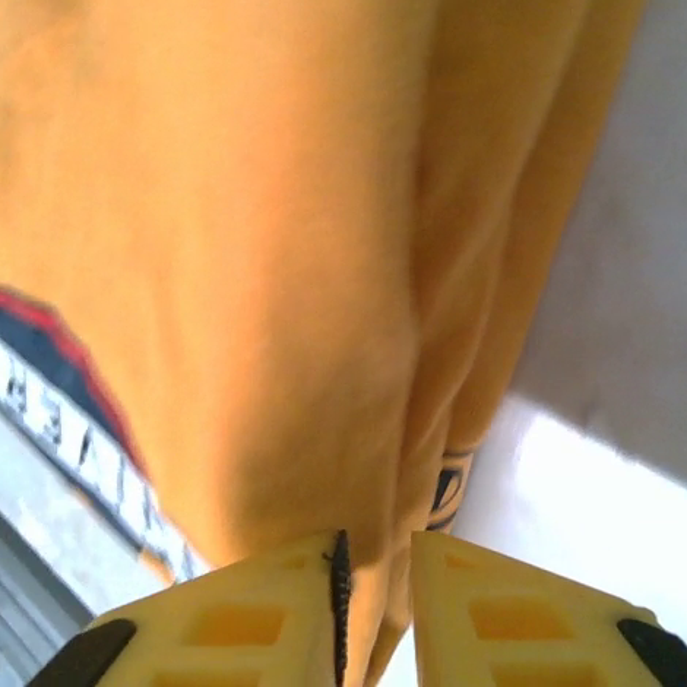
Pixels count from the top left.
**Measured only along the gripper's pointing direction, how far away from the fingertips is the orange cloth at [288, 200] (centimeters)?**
Still 1.4 centimeters.

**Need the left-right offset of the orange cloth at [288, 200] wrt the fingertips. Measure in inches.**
0.5 inches to the left or so.

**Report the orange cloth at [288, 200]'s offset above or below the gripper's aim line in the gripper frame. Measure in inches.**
It's 2.2 inches up.

